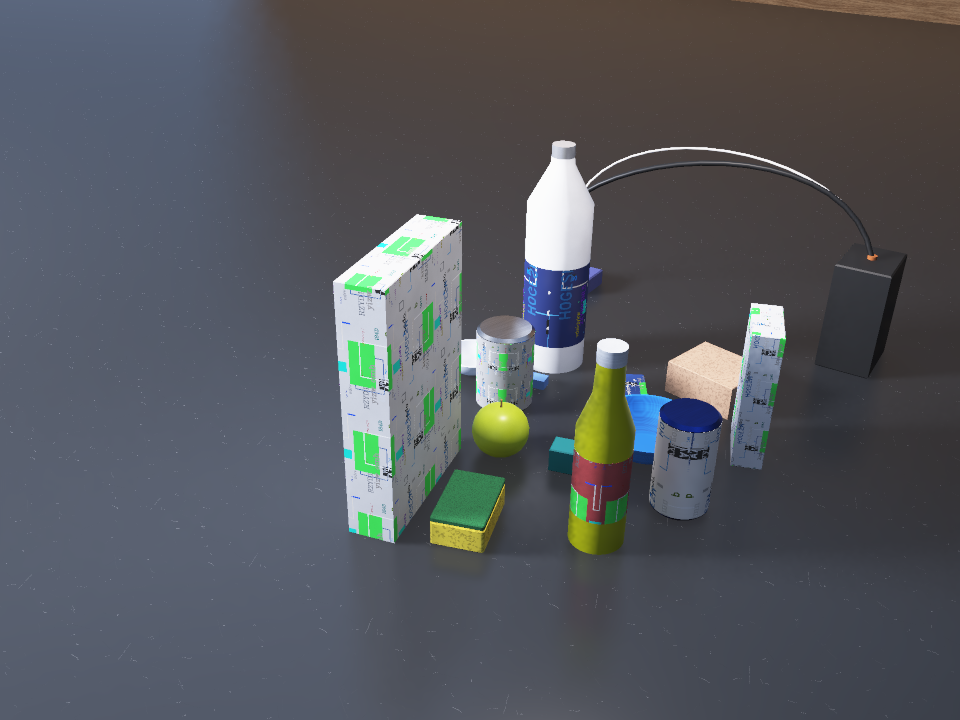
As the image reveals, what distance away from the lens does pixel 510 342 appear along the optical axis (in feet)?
3.90

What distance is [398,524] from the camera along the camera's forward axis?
1.02 meters

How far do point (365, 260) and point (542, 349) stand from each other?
0.45 meters

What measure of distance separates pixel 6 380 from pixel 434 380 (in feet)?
2.12

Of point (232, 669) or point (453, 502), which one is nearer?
point (232, 669)

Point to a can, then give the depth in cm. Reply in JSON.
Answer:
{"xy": [684, 458], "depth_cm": 101.5}

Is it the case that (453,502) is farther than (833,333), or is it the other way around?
(833,333)

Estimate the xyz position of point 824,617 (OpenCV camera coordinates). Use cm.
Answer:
(33.2, 24.8, 93.1)

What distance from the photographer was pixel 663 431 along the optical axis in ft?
3.35

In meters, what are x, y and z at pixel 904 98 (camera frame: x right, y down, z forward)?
(1.216, -0.749, 2.766)

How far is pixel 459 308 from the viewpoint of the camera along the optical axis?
1076 mm

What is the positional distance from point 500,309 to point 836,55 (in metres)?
2.34

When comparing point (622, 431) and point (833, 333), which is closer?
point (622, 431)

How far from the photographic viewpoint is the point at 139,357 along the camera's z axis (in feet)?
4.47

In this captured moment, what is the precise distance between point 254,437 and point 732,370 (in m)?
0.62

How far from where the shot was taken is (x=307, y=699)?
0.83 m

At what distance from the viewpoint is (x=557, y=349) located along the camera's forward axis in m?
1.32

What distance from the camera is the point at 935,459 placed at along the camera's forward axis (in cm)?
116.9
